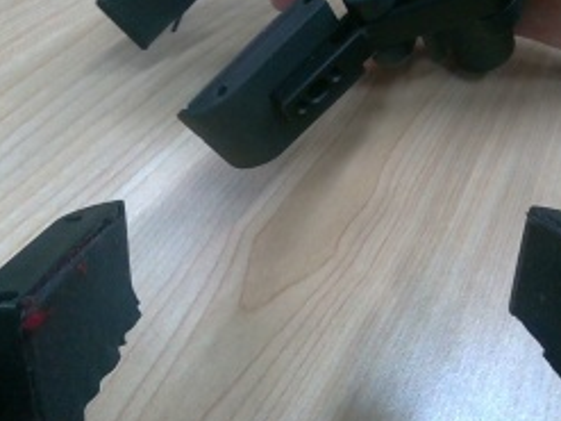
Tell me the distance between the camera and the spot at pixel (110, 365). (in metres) 0.086 meters
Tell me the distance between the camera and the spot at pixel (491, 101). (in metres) 0.206 meters
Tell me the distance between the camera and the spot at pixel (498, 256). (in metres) 0.155 meters
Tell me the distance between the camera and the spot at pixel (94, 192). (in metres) 0.151 meters
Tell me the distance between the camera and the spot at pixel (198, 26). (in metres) 0.214 meters
